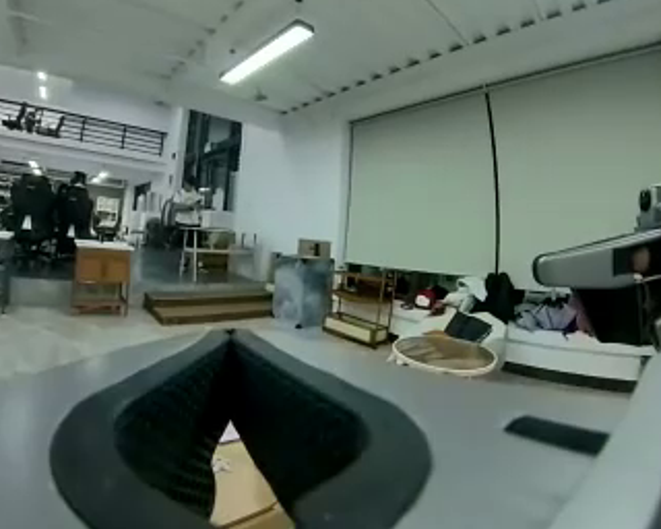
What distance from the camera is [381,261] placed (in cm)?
391.7

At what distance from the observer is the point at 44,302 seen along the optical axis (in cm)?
251.1

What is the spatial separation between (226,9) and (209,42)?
0.515m

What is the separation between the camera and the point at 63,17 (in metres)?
1.491

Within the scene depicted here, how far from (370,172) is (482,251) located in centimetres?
158.6

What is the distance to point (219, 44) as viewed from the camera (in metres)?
2.350

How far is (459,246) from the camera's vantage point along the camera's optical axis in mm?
3350

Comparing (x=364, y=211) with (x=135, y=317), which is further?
(x=364, y=211)

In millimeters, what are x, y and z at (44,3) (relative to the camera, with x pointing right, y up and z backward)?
(-2290, 2141, -1239)

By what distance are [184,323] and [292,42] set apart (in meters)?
2.971

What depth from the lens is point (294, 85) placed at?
3510 mm

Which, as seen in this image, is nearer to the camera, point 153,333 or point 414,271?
point 153,333

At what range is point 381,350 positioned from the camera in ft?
10.844

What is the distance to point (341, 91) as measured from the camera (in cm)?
372.8

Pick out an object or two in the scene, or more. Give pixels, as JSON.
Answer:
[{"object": "table", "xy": [240, 494]}]

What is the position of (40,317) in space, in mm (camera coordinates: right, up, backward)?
(-2713, -711, -2242)

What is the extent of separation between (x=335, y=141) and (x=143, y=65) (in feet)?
8.691
